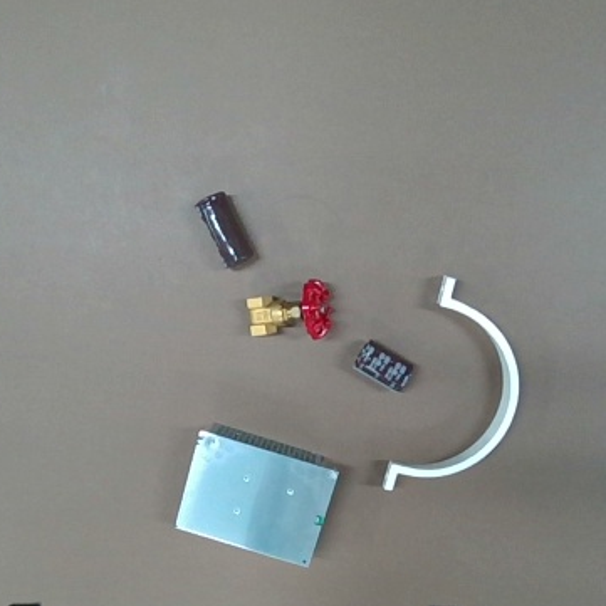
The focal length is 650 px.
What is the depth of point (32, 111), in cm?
57.9
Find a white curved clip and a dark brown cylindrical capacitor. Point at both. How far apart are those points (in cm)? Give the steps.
White curved clip: at (477, 452), depth: about 57.9 cm
Dark brown cylindrical capacitor: at (215, 208), depth: about 55.9 cm
Offset across the image: about 31.3 cm
Depth offset = 57.9 - 55.9 = 2.0 cm
Distance = sqrt(offset across the image^2 + depth offset^2) = sqrt(31.3^2 + 2.0^2) = 31.4 cm
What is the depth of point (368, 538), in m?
0.629
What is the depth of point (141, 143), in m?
0.577
